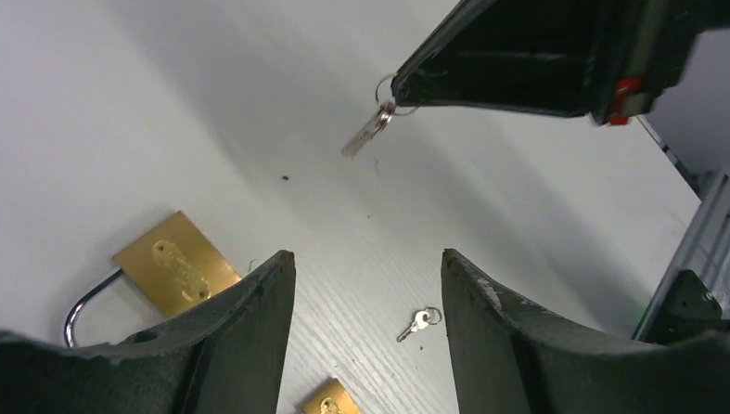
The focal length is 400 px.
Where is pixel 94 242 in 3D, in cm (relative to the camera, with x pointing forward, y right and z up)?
(26.0, -17.5, -2.3)

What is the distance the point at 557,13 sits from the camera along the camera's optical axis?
14.8 centimetres

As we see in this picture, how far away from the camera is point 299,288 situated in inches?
11.83

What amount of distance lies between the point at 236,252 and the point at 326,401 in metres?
0.122

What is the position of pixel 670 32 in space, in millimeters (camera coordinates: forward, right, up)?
(126, 98, 56)

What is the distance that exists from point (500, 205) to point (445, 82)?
249mm

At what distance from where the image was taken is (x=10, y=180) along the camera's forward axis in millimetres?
253

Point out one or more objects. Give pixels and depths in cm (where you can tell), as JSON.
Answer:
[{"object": "held key", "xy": [366, 135]}, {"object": "larger padlock", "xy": [172, 265], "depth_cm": 25.8}]

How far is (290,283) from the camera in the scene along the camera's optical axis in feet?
0.465

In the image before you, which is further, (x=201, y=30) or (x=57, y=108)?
(x=201, y=30)

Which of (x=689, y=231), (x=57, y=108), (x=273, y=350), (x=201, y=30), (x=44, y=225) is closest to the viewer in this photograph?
(x=273, y=350)

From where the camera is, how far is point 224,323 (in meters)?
0.083

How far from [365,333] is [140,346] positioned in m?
0.256

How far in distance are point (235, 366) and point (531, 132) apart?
0.434 m

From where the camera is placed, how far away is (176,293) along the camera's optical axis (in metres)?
0.254

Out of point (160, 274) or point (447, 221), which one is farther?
point (447, 221)

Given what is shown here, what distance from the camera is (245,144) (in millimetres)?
316

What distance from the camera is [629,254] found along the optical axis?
1.472 ft
